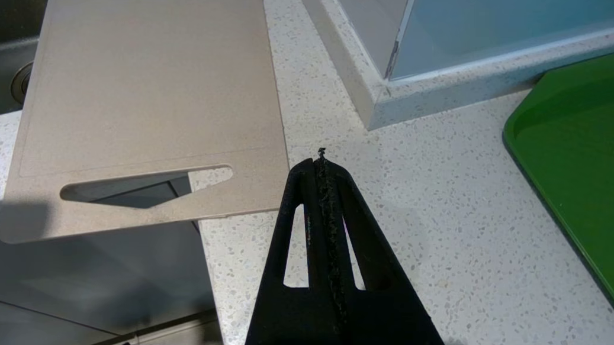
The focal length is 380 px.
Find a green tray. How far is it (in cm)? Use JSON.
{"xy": [594, 165], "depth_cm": 33.6}
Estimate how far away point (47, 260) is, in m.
0.469
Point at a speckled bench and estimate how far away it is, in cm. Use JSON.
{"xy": [434, 220], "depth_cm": 31.8}
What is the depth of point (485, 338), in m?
0.275
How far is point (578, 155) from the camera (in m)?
0.342
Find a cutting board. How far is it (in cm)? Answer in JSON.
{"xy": [150, 90], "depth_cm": 38.6}
